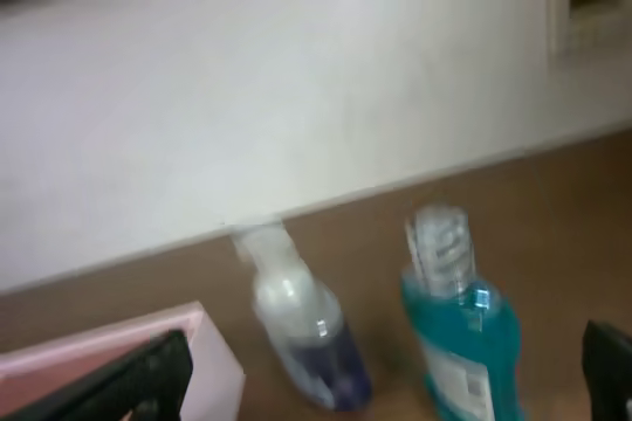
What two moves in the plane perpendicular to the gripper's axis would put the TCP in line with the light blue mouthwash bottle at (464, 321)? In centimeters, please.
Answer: 4.6 to the right / 5.9 down
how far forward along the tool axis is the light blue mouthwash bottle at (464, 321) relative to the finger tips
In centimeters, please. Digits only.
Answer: 7.8
